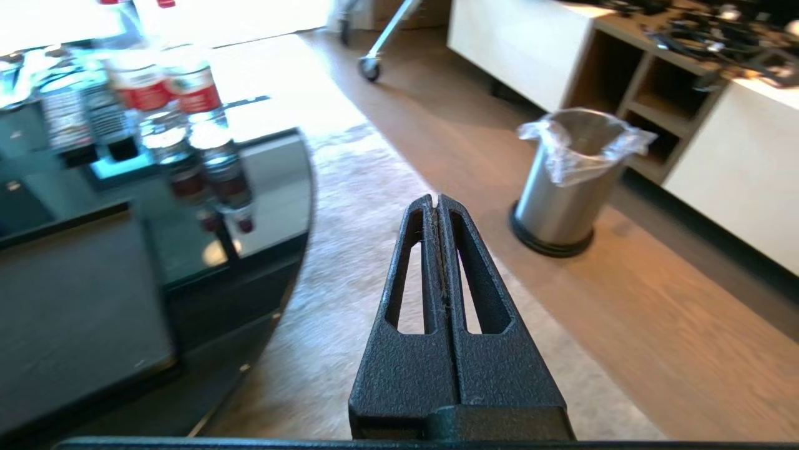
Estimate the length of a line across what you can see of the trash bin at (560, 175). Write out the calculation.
Physical span ≈ 36.5 cm
Edge pixels: (520, 241), (600, 112)
Span in pixels = sqrt((600 - 520)^2 + (241 - 112)^2) = 152 px
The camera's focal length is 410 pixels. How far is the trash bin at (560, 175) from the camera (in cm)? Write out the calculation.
Depth = focal length * physical span / span in pixels = 410 * 36.5 / 152 = 98.5 cm
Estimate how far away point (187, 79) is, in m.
0.520
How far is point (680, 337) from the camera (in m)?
0.909
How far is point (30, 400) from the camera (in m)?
0.355
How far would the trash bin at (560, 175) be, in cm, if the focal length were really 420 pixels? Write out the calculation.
Depth = focal length * physical span / span in pixels = 420 * 36.5 / 152 = 100.9 cm
